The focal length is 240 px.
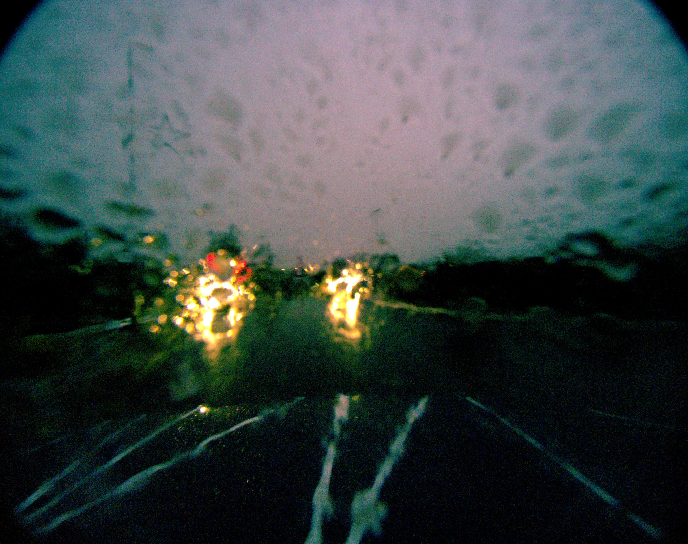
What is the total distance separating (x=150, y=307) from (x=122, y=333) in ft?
12.1

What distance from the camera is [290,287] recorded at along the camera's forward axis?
88.2ft

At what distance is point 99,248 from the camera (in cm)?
1771

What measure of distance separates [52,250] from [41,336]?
14138mm

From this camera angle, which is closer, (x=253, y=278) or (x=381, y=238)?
(x=381, y=238)

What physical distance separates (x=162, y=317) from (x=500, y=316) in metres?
12.5

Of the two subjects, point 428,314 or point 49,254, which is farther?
point 49,254

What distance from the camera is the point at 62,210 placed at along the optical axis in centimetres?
1724

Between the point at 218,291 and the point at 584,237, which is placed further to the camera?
the point at 584,237

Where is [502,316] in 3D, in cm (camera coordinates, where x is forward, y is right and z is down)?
(740, 482, 128)

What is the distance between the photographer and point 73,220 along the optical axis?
56.9 feet

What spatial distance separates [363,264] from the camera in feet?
140

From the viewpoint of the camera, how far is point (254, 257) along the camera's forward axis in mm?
27520

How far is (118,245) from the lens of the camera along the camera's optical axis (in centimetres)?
681

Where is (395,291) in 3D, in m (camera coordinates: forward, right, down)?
(12.68, 2.66, 0.88)

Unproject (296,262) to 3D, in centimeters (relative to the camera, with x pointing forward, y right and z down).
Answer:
(5175, -1036, -272)

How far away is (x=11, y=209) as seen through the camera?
13.0 meters

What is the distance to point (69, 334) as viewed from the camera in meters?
7.39

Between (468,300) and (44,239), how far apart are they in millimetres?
26210

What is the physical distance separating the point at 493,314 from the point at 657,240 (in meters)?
53.4

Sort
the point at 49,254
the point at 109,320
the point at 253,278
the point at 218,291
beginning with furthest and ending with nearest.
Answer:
the point at 253,278 > the point at 49,254 > the point at 218,291 > the point at 109,320

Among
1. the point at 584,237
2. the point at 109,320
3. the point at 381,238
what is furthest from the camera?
the point at 584,237

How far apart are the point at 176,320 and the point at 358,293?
35.6 ft
